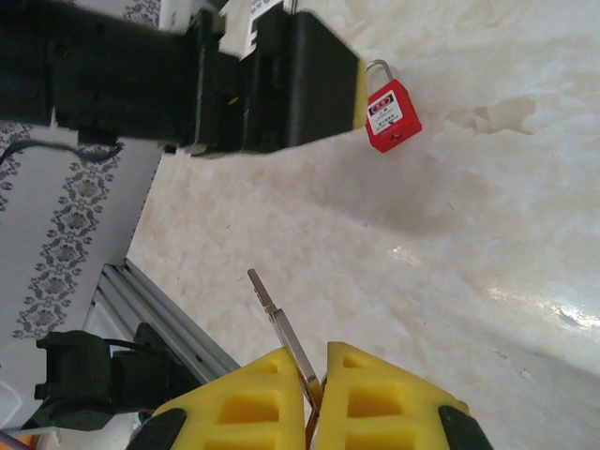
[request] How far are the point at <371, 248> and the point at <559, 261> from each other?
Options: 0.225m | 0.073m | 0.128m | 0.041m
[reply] 0.128m
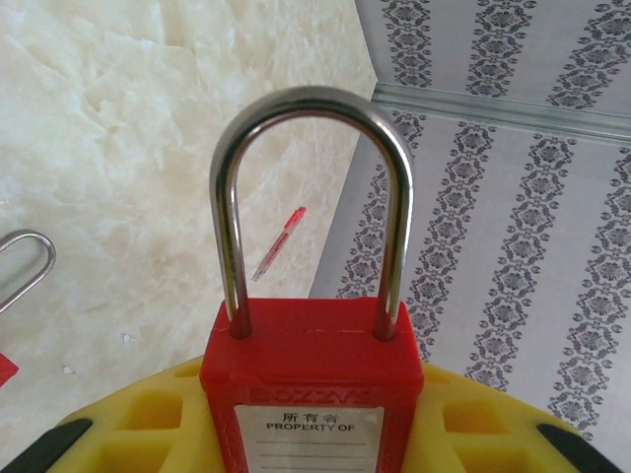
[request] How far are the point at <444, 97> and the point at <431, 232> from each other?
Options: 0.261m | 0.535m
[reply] 0.261m
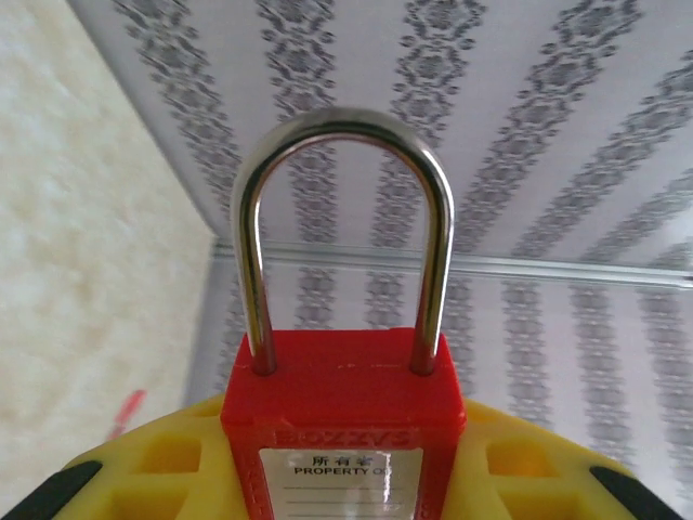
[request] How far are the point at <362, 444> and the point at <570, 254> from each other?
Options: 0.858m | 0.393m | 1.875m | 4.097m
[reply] 0.858m
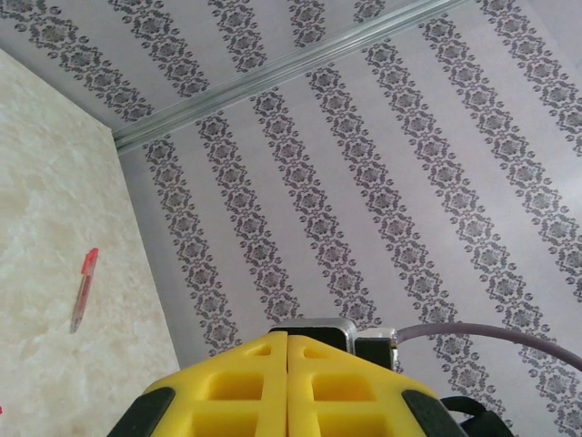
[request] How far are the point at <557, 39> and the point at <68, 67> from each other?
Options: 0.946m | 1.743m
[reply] 0.946m
